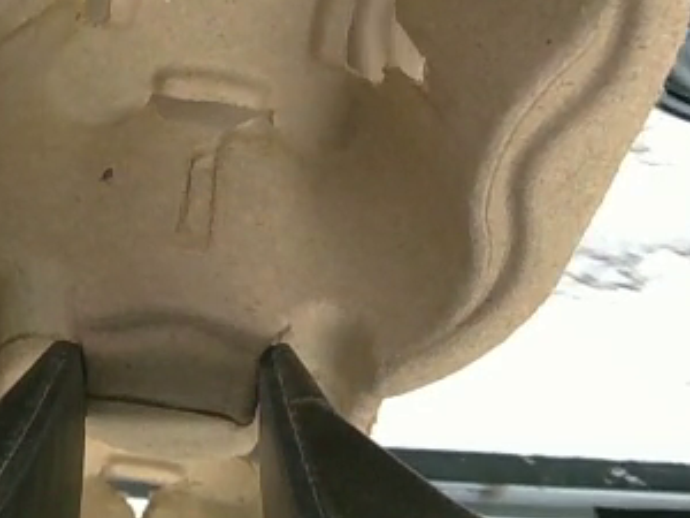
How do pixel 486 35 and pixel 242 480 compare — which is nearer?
pixel 486 35

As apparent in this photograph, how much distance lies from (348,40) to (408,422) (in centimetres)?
23.1

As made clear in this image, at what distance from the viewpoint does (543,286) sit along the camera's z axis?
0.133 m

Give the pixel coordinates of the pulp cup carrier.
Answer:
(231, 51)

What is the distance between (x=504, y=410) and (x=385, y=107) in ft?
0.750

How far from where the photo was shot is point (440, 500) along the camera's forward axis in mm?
83

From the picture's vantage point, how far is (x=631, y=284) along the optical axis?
329mm

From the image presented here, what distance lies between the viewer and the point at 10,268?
13.9cm

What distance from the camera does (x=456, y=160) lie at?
134 mm

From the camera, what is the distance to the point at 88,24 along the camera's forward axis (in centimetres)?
14.4

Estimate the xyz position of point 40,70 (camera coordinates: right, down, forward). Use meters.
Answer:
(-0.049, -0.030, 0.139)

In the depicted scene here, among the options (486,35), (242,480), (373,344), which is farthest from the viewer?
(242,480)

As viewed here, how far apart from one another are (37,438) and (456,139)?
0.072m

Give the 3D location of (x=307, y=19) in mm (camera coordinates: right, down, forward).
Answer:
(-7, -40, 149)

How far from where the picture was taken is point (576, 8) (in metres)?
0.111

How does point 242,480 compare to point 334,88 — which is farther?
point 242,480

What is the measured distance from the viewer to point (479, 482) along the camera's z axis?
0.378 m

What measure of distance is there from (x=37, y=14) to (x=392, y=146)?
0.060 metres
